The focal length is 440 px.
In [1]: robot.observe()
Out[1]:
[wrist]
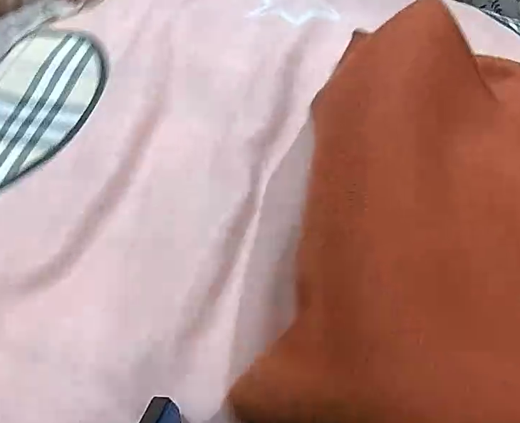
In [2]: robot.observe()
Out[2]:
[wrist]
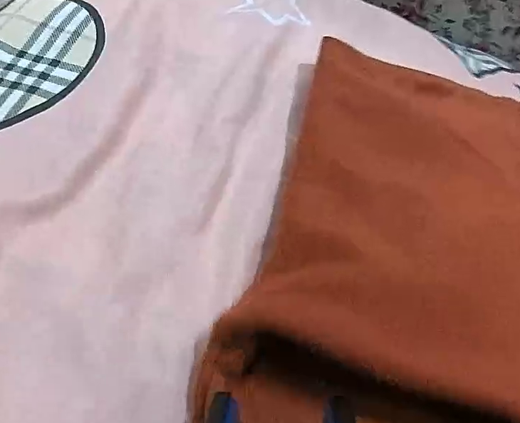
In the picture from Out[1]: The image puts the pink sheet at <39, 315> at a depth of 126 mm.
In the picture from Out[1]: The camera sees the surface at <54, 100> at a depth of 206 mm.
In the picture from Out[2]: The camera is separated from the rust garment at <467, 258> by 181 mm.
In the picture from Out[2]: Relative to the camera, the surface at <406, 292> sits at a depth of 158 mm.
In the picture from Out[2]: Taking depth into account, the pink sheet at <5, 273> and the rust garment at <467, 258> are 188 mm apart.
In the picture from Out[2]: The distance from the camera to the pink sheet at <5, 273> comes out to 132 mm.
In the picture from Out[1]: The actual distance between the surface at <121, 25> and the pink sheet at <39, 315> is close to 195 mm.
